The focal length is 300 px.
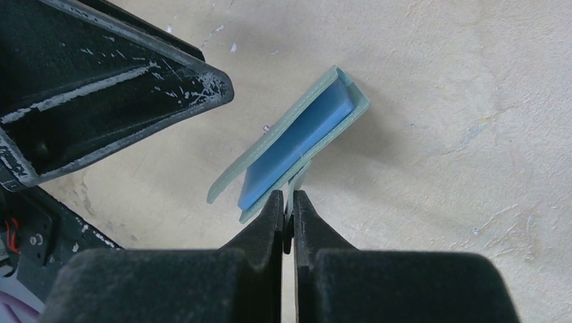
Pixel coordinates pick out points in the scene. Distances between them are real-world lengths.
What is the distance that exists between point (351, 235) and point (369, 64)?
0.408 ft

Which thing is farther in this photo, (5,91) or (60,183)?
(60,183)

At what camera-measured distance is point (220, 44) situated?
0.253 m

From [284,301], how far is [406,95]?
0.527 feet

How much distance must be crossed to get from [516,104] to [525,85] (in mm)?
12

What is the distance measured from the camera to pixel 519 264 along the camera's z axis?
18.3 centimetres

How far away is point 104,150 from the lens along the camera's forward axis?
11.6 cm

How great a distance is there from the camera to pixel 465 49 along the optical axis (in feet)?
0.610

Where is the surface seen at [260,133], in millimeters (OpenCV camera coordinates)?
(-20, -23, 246)

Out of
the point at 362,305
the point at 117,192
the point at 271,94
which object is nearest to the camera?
the point at 362,305

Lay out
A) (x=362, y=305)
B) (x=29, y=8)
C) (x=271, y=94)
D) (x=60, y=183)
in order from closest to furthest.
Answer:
(x=362, y=305) < (x=29, y=8) < (x=271, y=94) < (x=60, y=183)

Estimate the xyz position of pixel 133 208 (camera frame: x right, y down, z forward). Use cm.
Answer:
(-15.6, 4.8, 30.9)

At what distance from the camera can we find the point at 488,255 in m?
0.190

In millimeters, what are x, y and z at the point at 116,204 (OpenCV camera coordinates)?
(-178, 45, 319)

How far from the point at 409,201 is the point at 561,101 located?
0.338ft

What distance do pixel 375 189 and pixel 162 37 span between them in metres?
0.172

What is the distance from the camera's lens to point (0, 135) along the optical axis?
0.312 feet

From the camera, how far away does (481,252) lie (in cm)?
19.1

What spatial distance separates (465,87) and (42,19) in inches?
8.32

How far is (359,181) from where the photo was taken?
8.59 inches

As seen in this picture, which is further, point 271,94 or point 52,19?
point 271,94

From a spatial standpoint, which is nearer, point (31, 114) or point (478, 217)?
point (31, 114)

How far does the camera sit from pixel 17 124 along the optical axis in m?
0.100
